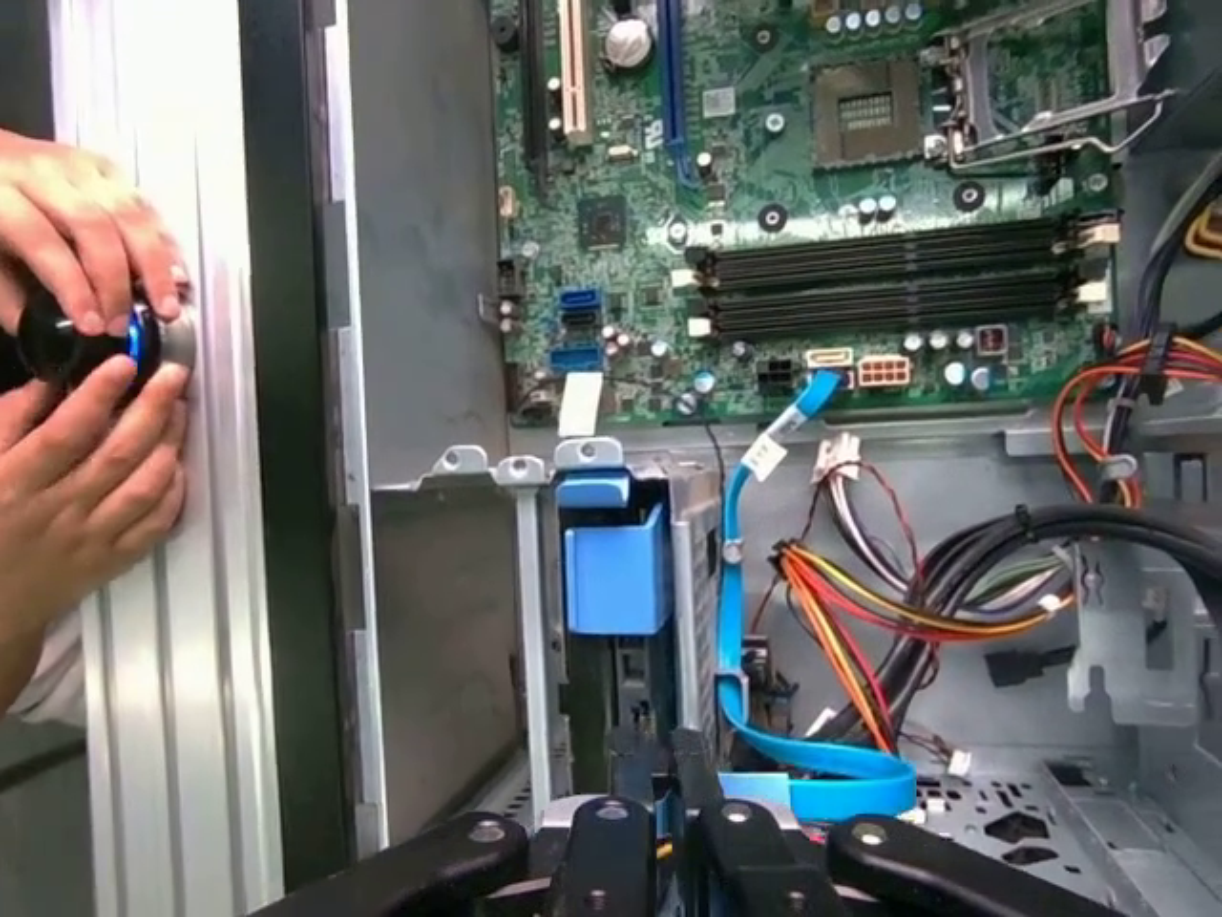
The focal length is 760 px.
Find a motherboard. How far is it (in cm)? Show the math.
Location: (760, 191)
Edges: (499, 212), (1116, 212)
Size in the image = 1116 − 499 = 617 px
True size ≈ 23.9 cm
Distance = focal length × true size / size in the image = 760 × 23.9 / 617 = 29.4 cm
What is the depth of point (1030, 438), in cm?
28.9
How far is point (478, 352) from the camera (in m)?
0.316
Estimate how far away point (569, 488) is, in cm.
17.9
